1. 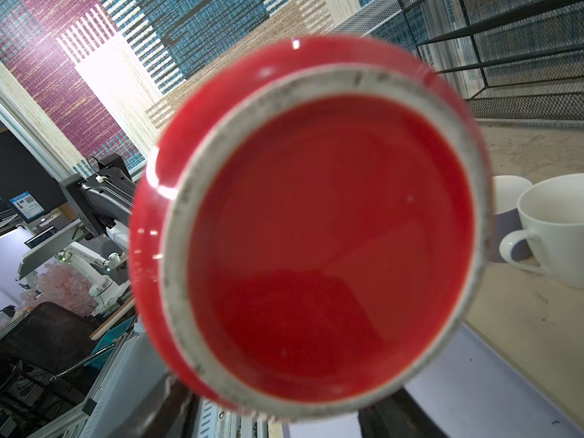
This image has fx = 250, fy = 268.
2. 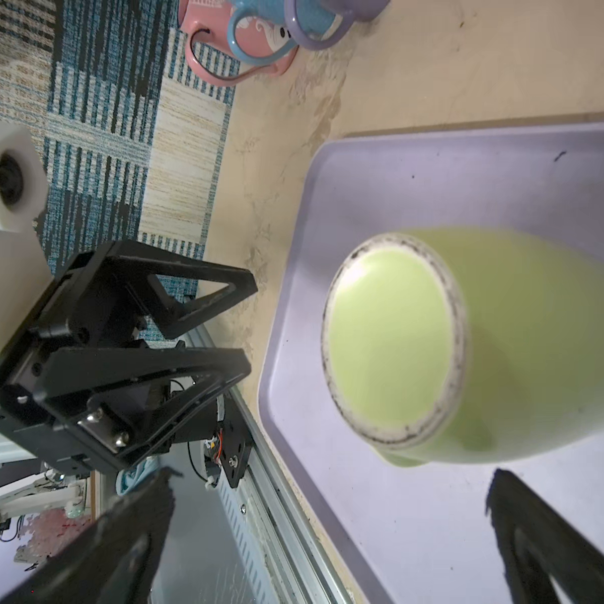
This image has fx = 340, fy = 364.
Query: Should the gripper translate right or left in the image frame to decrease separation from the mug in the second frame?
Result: right
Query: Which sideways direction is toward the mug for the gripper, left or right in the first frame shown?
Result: right
